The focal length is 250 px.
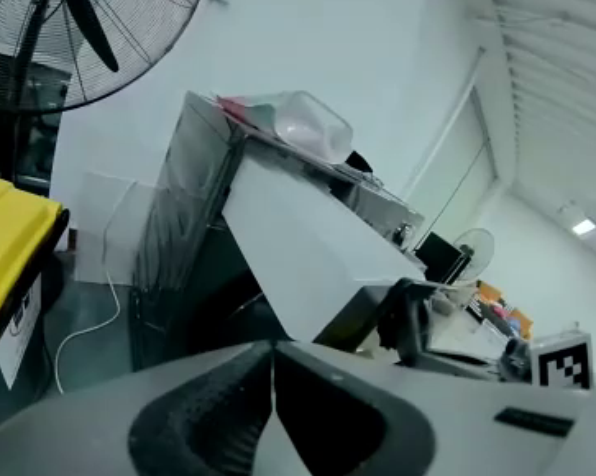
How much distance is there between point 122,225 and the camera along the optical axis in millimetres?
769

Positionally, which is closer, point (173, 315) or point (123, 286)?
point (173, 315)

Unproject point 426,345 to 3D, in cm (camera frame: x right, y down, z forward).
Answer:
(14.5, 12.2, 25.8)

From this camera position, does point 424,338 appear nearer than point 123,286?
Yes

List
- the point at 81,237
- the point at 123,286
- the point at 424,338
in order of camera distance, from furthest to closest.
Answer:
the point at 123,286, the point at 81,237, the point at 424,338

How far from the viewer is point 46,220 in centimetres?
34.9

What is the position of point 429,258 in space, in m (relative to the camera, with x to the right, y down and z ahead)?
(1.227, 0.202, 2.215)

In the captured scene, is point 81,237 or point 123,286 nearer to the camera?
point 81,237

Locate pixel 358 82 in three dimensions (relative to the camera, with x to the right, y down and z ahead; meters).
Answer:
(0.341, -0.818, 1.167)

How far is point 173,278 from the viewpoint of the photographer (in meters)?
0.425

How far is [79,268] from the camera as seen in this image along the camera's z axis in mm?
765

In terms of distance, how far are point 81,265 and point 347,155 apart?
1.026 meters

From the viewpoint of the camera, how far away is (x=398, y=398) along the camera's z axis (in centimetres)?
5.9

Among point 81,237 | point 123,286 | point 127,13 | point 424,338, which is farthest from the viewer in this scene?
point 123,286

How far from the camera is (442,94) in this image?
5.337 ft

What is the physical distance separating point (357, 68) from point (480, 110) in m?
2.416

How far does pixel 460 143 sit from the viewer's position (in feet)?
8.525

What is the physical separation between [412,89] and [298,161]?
1572 mm

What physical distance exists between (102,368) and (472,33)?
9.881 feet

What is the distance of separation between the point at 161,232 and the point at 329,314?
503 millimetres

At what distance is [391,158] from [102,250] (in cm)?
182.8

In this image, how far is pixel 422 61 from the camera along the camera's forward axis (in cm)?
131.5

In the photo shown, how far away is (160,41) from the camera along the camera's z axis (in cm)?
48.3
